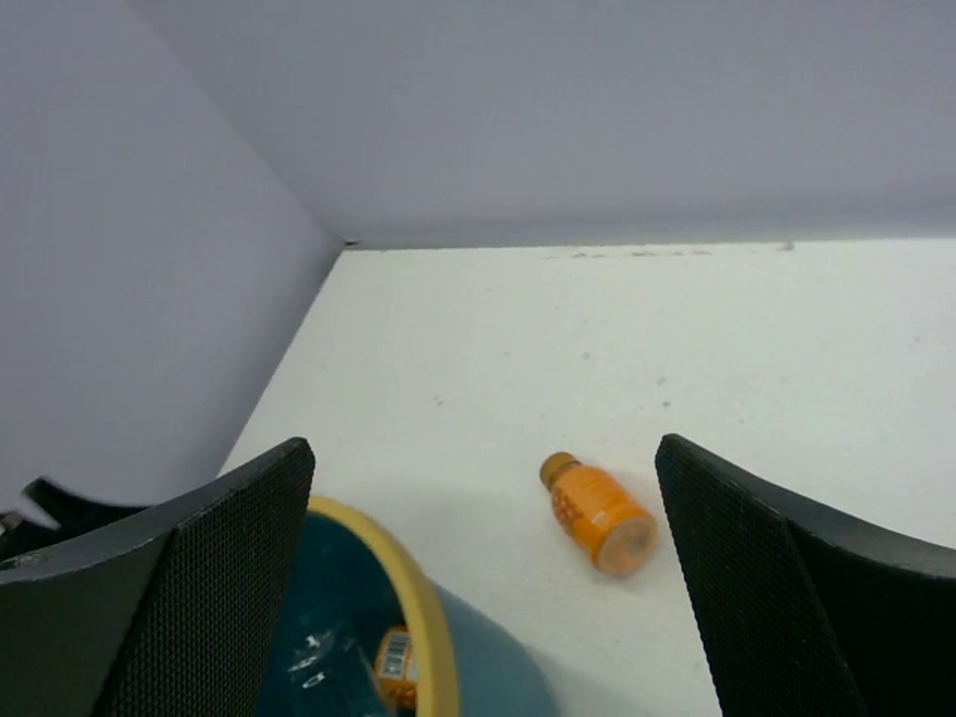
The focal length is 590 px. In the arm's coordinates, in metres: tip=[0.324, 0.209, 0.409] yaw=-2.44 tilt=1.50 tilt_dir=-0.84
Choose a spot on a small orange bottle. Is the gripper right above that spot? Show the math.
Small orange bottle: at (598, 511)
Where the gripper would land: (711, 666)
Error right in the picture ≈ -0.056 m
Error up in the picture ≈ 0.107 m
Picture right, in the arm's axes = (cos(yaw), sin(yaw)) = (cos(-2.44), sin(-2.44)) = (-0.764, -0.645)
Picture up, in the arm's axes = (-sin(yaw), cos(yaw)) = (0.645, -0.764)
Move = error right · picture right + error up · picture up = -0.056 · (-0.764, -0.645) + 0.107 · (0.645, -0.764) = (0.112, -0.046) m
Target = tip + move = (0.324, 0.209) + (0.112, -0.046) = (0.436, 0.163) m
Distance to move = √(0.112² + (-0.046)²) = 0.121 m
Lined up (within 0.02 m)? 0.121 ≥ 0.02, so no
